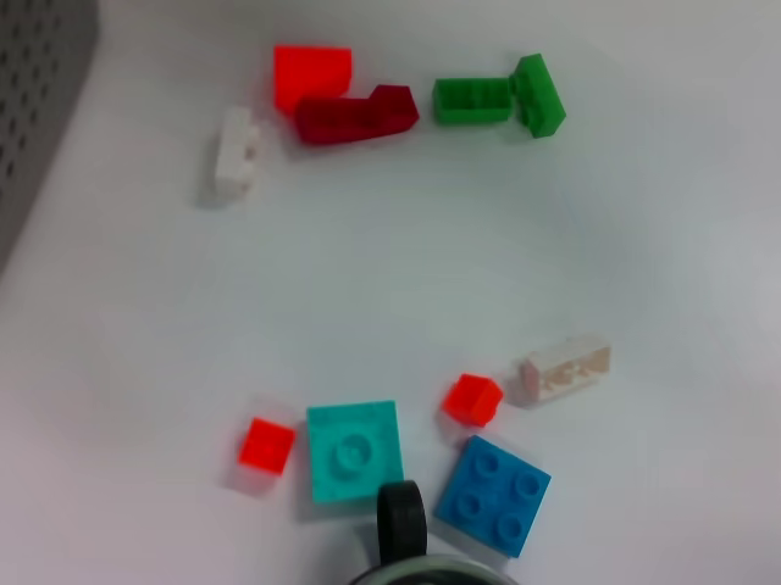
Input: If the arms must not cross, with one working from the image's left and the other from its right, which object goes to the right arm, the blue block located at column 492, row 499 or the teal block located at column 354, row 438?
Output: the blue block
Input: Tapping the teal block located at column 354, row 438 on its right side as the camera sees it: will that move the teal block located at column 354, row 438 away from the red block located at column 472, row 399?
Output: yes
